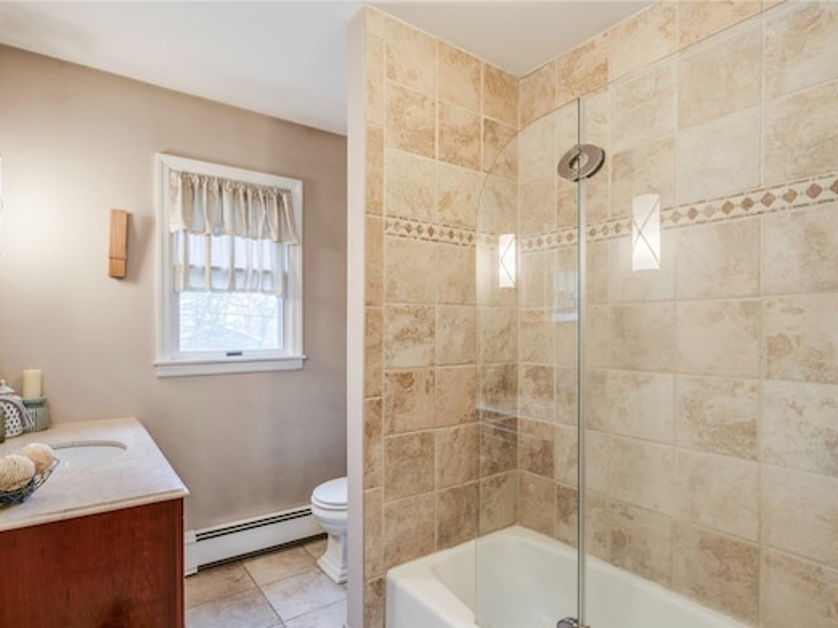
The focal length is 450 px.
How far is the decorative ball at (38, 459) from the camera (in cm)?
118.5
